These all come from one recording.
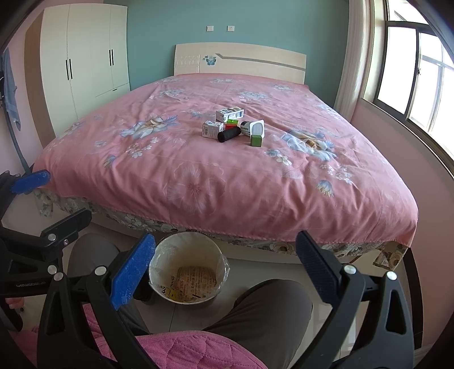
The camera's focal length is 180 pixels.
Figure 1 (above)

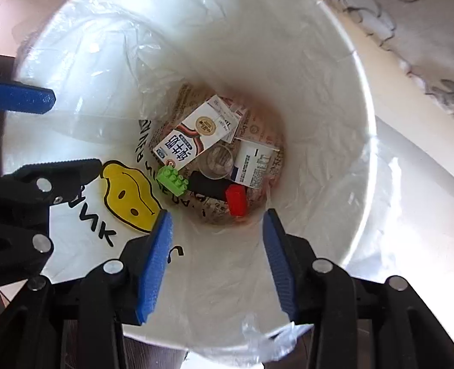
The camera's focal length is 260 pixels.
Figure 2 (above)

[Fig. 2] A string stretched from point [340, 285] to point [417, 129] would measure 32.9 centimetres.
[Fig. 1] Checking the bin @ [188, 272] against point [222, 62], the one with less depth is the bin @ [188, 272].
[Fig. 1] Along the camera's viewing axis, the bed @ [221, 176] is 41.6 centimetres out.
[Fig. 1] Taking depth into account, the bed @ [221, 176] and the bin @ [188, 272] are 53.7 centimetres apart.
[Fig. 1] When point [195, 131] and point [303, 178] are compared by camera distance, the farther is point [195, 131].
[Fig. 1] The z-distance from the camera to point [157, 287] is 44.6 centimetres.
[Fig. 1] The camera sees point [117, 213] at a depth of 50.3 centimetres.
